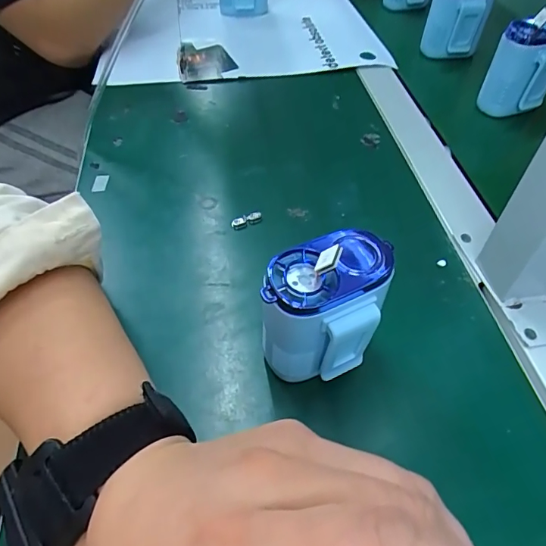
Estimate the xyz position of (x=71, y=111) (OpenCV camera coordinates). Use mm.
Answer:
(-291, -233, 619)

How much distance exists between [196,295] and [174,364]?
0.167 feet

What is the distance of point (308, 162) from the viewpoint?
1.348 ft

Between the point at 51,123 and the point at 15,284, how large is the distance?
1.639ft

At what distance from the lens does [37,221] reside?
221mm

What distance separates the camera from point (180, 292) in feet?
1.013

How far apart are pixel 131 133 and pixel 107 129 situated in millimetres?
26

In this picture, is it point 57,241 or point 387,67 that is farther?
point 387,67

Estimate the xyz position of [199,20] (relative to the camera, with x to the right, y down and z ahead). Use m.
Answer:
(-0.104, -0.357, 0.605)

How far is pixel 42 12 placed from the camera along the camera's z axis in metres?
0.521

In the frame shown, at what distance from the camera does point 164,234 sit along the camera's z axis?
34.4 cm

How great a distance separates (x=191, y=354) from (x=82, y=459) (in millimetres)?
122

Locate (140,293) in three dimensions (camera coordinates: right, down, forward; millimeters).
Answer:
(-93, 14, 310)

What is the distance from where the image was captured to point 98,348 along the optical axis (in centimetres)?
20.5

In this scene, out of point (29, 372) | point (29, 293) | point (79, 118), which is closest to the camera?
point (29, 372)

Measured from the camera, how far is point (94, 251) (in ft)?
0.810

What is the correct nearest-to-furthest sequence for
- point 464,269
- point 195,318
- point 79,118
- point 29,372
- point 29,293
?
point 29,372 < point 29,293 < point 195,318 < point 464,269 < point 79,118

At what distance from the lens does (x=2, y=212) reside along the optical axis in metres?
0.245

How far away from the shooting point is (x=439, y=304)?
30.8 centimetres

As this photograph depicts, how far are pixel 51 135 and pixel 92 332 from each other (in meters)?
0.513

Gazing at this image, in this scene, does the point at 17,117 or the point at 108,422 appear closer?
the point at 108,422

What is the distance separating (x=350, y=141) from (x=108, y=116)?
0.807 feet

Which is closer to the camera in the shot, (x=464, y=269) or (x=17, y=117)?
(x=464, y=269)
